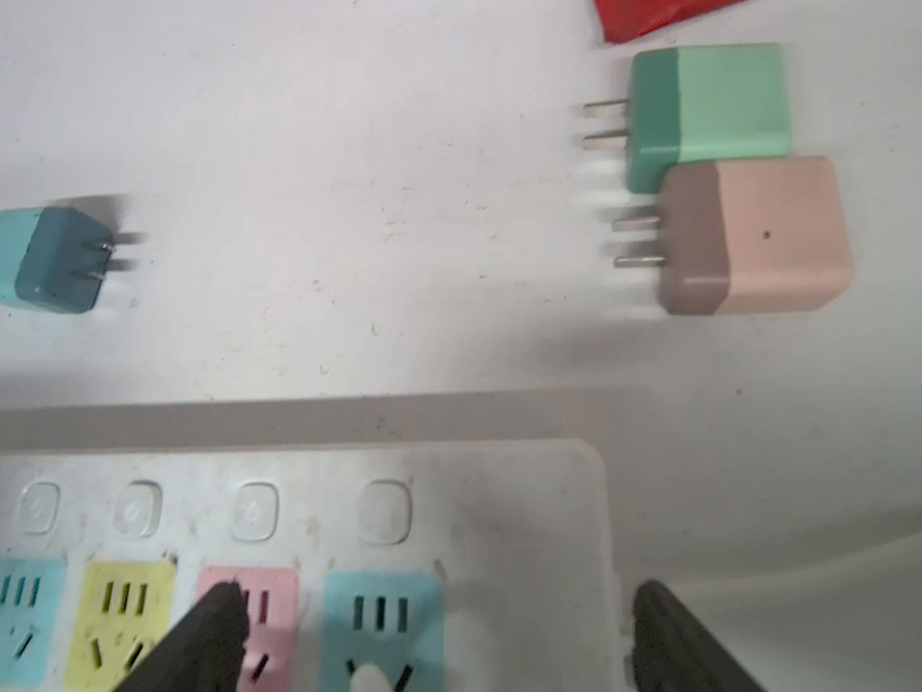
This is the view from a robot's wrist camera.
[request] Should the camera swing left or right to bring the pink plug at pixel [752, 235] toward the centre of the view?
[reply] right
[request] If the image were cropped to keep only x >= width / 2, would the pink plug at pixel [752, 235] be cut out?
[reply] no
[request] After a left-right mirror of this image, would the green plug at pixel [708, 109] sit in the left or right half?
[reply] left
